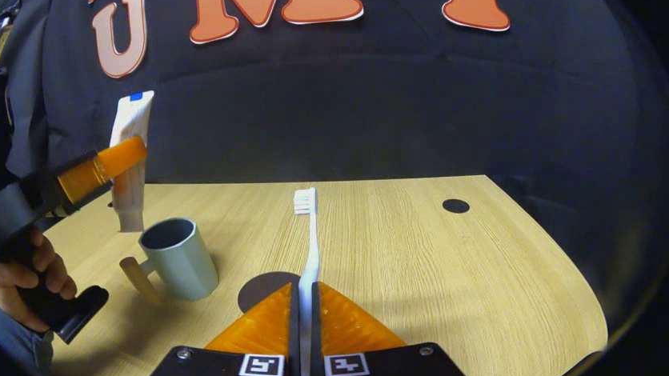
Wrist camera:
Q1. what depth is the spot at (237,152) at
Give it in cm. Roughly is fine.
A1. ~55 centimetres.

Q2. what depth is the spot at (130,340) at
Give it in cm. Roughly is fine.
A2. ~18 centimetres.

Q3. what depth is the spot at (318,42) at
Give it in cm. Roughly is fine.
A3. ~40 centimetres.

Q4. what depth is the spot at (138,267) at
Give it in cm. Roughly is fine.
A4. ~22 centimetres.

